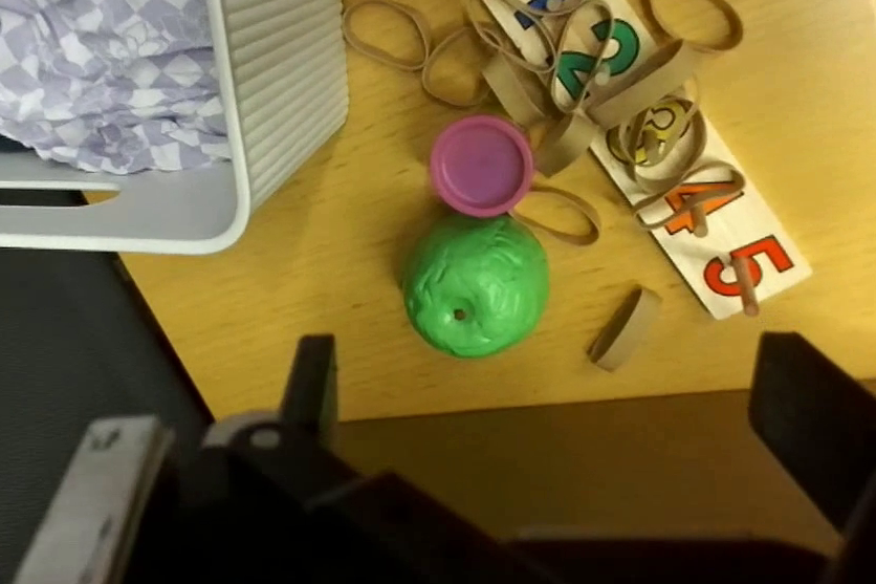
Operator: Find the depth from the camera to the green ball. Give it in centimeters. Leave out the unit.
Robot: 38.8
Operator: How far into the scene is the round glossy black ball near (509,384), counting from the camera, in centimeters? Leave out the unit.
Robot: round glossy black ball not visible
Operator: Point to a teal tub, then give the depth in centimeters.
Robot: not in this picture
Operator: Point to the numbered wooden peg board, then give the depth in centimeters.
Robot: (725,241), 40.9 cm
